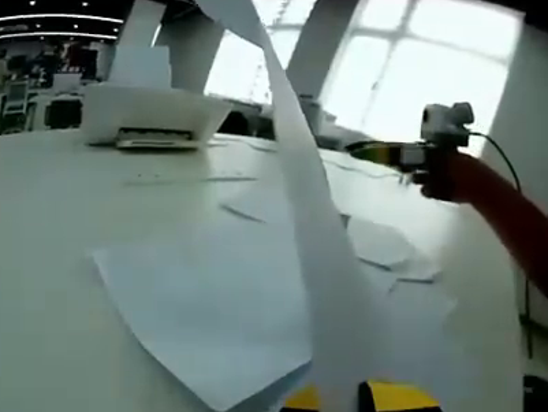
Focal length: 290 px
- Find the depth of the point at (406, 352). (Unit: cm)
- About 20.7 centimetres.
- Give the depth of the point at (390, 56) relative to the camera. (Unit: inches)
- I'd say 96.6 inches.
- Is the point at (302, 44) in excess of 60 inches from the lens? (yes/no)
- Yes
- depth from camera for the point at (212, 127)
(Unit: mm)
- Maybe 841 millimetres.
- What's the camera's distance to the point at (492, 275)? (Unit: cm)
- The camera is 43.5 centimetres from the point at (492, 275).
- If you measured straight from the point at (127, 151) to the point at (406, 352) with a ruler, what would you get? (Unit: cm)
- They're about 66.9 centimetres apart.
